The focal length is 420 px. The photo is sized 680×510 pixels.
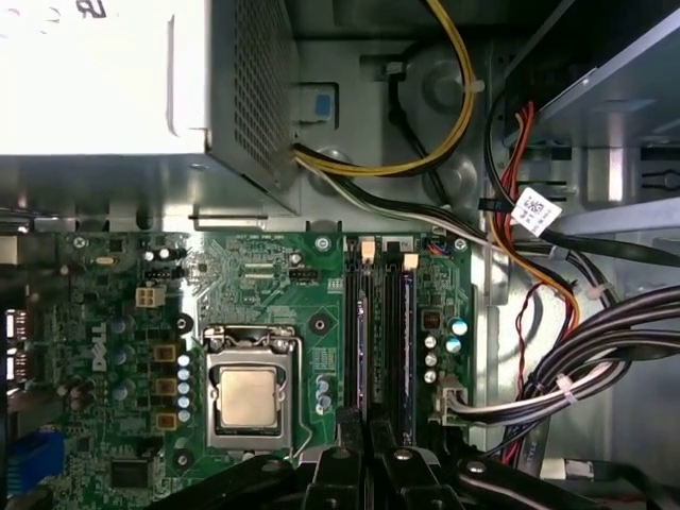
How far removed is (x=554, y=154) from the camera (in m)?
0.226

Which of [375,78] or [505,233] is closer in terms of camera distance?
[505,233]

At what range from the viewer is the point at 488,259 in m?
0.228

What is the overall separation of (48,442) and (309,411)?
0.140 meters

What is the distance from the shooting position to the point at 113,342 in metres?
0.228

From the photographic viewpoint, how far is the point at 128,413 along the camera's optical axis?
0.748ft

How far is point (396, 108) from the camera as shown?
231mm

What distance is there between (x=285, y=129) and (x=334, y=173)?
3.6cm

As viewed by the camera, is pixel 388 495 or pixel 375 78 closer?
pixel 388 495

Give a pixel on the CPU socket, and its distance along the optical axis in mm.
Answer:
(250,400), 221 mm

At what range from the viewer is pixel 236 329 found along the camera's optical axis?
0.225m

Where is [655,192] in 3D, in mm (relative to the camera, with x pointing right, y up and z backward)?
(170, 36, -224)

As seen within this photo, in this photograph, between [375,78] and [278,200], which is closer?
[278,200]

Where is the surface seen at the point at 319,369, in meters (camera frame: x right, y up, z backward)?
(-0.010, -0.058, -0.225)

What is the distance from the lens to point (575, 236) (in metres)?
0.147

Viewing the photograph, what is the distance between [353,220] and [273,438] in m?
0.124

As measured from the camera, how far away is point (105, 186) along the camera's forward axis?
12.9cm
